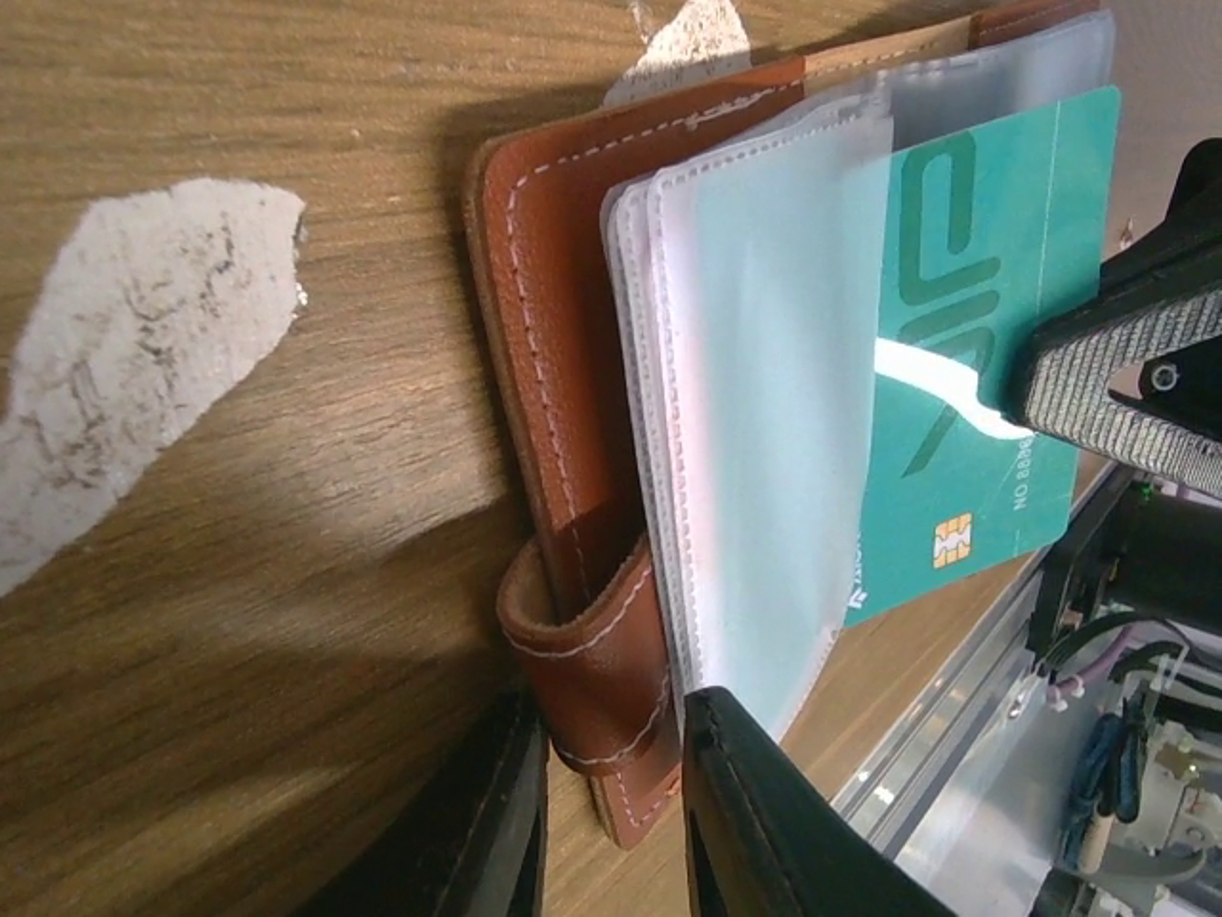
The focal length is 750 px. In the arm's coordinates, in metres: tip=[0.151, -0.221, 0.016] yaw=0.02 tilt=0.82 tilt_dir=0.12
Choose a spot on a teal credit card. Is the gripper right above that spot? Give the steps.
Teal credit card: at (995, 205)
Going straight down, the gripper lands at: (614, 735)
Gap right in the image ≈ 0.073 m
Gap up in the image ≈ 0.061 m
Image right, in the arm's axes = (cos(yaw), sin(yaw)) = (cos(0.02), sin(0.02)) = (1.000, 0.020)
Image up, in the arm's axes = (-sin(yaw), cos(yaw)) = (-0.020, 1.000)
Move = gap right * image right + gap up * image up = 0.073 * (1.000, 0.020) + 0.061 * (-0.020, 1.000) = (0.072, 0.062) m
Target = tip + move = (0.151, -0.221) + (0.072, 0.062) = (0.223, -0.159) m
Length of the move = sqrt(0.072^2 + 0.062^2) = 0.095 m
Lined up (within 0.02 m)? 0.095 >= 0.02, so no
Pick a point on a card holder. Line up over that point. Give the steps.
Card holder: at (579, 612)
Going straight down, the gripper lands at: (614, 735)
Gap right in the image ≈ -0.004 m
Gap up in the image ≈ 0.018 m
Image right, in the arm's axes = (cos(yaw), sin(yaw)) = (cos(0.02), sin(0.02)) = (1.000, 0.020)
Image up, in the arm's axes = (-sin(yaw), cos(yaw)) = (-0.020, 1.000)
Move = gap right * image right + gap up * image up = -0.004 * (1.000, 0.020) + 0.018 * (-0.020, 1.000) = (-0.004, 0.018) m
Target = tip + move = (0.151, -0.221) + (-0.004, 0.018) = (0.147, -0.203) m
Length of the move = sqrt((-0.004)^2 + 0.018^2) = 0.018 m
Already lined up (within 0.02 m)? 0.018 < 0.02, so yes
